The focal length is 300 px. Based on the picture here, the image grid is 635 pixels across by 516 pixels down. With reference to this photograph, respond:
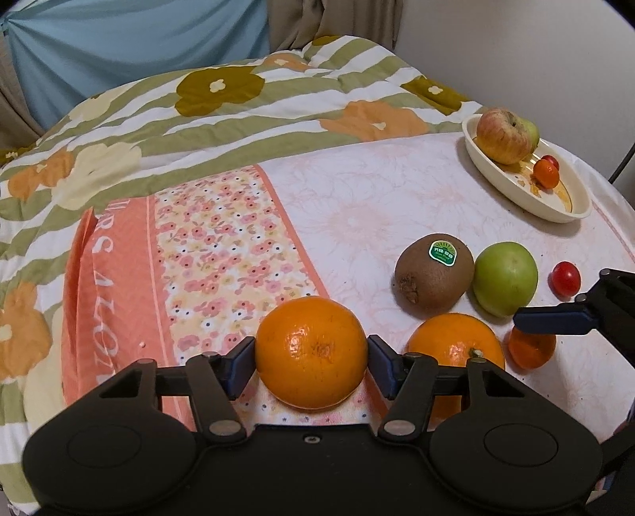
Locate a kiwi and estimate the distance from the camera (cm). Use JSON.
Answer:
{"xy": [434, 276], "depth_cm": 16.9}

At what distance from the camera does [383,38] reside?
3.545 ft

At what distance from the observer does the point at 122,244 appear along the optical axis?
211 mm

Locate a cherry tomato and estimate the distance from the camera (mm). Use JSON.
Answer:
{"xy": [565, 278], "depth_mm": 190}

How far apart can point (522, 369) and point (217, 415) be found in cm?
20.6

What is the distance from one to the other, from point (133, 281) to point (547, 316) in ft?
0.922

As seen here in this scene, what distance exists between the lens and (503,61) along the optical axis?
704 millimetres

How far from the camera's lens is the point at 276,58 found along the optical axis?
885mm

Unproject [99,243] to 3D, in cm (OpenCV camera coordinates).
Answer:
(-18.0, -2.7, 20.3)

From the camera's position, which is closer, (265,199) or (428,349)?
(428,349)

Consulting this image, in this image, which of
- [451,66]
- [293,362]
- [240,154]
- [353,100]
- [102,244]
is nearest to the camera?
[293,362]

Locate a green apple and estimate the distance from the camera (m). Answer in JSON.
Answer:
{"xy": [506, 278], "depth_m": 0.164}

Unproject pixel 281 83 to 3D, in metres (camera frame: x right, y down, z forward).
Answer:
(-0.085, -0.519, 0.676)

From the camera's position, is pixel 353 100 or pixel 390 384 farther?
pixel 353 100

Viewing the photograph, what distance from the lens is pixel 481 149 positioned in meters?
0.295

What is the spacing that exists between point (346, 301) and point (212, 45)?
1398 millimetres

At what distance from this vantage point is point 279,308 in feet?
0.475

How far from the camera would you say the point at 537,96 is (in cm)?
66.9

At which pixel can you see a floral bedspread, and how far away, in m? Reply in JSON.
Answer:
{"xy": [357, 190], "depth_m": 0.257}

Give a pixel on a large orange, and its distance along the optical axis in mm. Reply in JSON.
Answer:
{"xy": [311, 353], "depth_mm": 127}

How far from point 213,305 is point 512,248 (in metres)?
0.208

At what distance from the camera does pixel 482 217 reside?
0.248 meters
